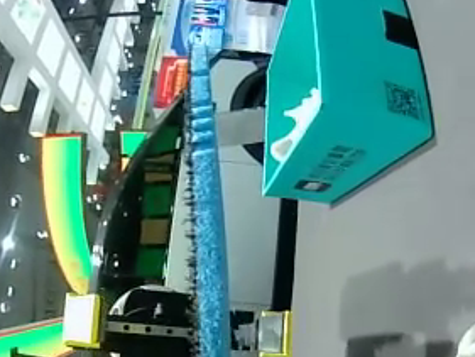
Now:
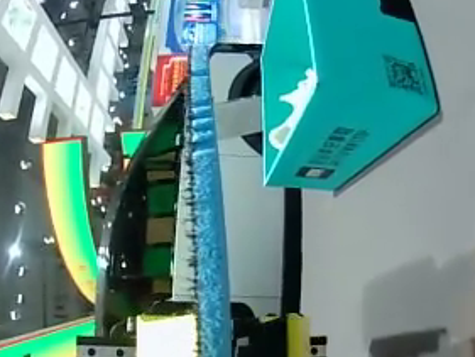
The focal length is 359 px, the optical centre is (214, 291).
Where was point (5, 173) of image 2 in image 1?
[4, 165]
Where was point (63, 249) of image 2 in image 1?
[56, 245]
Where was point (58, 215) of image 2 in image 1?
[53, 211]
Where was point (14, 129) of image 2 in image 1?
[15, 121]
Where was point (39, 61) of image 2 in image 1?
[45, 55]
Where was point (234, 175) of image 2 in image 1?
[233, 180]
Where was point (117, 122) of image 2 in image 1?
[117, 121]
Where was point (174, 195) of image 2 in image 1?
[171, 197]
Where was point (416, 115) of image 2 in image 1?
[412, 139]
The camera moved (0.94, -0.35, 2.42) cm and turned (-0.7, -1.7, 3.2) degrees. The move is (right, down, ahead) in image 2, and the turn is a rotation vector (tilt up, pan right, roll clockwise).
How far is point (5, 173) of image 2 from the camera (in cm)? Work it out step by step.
In image 1: (4, 165)
Lens distortion: too large to triangulate
Depth by eye ≈ 553.4 cm
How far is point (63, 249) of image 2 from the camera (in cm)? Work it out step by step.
In image 1: (56, 245)
Lens distortion: too large to triangulate
Depth by eye ≈ 621.5 cm
